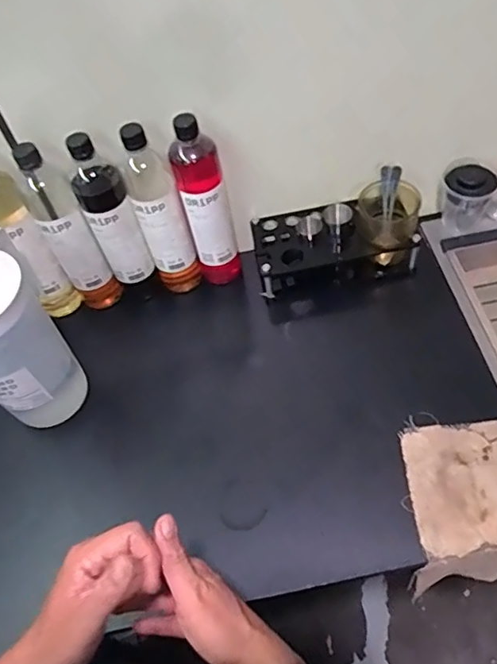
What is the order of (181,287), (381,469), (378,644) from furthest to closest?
(378,644), (181,287), (381,469)

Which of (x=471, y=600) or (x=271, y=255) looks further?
(x=471, y=600)

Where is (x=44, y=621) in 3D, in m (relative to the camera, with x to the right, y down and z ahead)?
(-0.147, 0.209, 0.403)

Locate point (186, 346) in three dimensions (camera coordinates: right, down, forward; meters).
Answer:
(-0.092, 0.021, 0.805)

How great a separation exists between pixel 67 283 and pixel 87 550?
0.509 meters

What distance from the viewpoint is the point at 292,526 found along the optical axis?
63.6 cm

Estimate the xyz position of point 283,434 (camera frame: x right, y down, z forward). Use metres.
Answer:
(0.047, 0.135, 0.706)

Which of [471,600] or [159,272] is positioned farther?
[471,600]

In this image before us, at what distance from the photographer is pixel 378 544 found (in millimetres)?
611

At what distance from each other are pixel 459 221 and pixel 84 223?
1.924 feet

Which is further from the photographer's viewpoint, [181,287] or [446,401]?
[181,287]

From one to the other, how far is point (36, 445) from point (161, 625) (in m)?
0.356

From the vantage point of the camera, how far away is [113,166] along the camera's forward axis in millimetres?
713

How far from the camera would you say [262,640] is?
1.354 feet

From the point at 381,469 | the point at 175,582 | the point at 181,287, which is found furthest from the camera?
the point at 181,287

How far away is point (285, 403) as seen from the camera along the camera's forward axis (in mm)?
733

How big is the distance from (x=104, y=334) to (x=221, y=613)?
537mm

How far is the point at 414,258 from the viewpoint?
2.733 ft

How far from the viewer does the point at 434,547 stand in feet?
1.969

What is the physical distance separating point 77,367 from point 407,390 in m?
0.451

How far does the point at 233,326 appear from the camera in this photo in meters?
0.815

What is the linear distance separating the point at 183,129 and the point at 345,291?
0.345 metres

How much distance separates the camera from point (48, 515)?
682 millimetres
